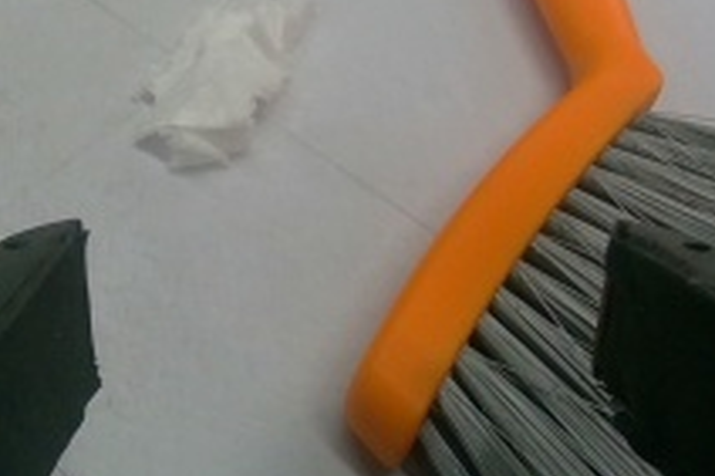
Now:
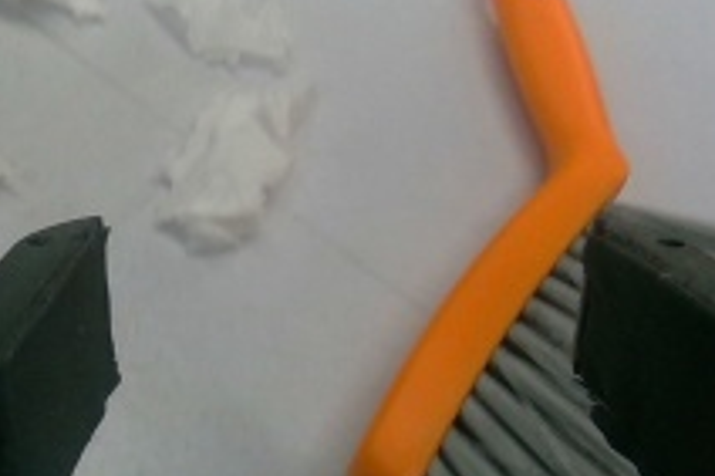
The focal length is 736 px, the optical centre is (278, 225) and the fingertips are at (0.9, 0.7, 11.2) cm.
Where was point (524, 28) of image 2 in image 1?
out of view
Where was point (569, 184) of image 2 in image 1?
[593, 96]
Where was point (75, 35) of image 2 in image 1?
out of view
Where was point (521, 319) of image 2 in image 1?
[528, 254]
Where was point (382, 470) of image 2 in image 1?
[382, 407]
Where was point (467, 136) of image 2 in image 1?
[479, 55]
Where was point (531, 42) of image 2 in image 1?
out of view
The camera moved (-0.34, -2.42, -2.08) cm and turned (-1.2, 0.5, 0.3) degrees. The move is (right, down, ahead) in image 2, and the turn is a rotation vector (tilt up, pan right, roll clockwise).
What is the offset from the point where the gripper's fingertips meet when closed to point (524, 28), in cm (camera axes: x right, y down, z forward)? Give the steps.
In image 1: out of view, so can't triangulate
Depth by eye ≈ 23.0 cm
Right of the camera = (x - centre x) · depth / focal length = (524 - 278) · 23.0 / 736 = 7.7 cm
Down from the camera = (y - centre y) · depth / focal length = (28 - 225) · 23.0 / 736 = -6.2 cm
From the fingertips = (right, down, depth) - fingertips = (7.7, -6.2, 23.0) - (0.9, 0.7, 11.2) = (6.8, -6.9, 11.8) cm
Is that point where the fingertips would close? no
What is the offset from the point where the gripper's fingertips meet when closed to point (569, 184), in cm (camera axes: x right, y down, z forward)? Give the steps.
In image 1: (593, 96)
Lens distortion: small
With the camera's turn undone = (593, 96) rotated by (1.2, -0.5, -0.3) degrees = (586, 79)
Parallax in y = 79 - 184 = -105 px
Pixels from centre = 79 - 225 = -146 px
Depth = (focal length · move down - pixels from centre · move ahead) / parallax = (736 · (-2.42) - (-146) · (-2.08)) / (-105) = (-1781.12 - 303.68) / (-105) = -2084.8 / (-105) = 19.9 cm
Right of the camera = (x - centre x) · depth / focal length = (569 - 278) · 19.9 / 736 = 7.9 cm
Down from the camera = (y - centre y) · depth / focal length = (184 - 225) · 19.9 / 736 = -1.1 cm
From the fingertips = (right, down, depth) - fingertips = (7.9, -1.1, 19.9) - (0.9, 0.7, 11.2) = (7.0, -1.8, 8.7) cm
Is that point where the fingertips would close? no
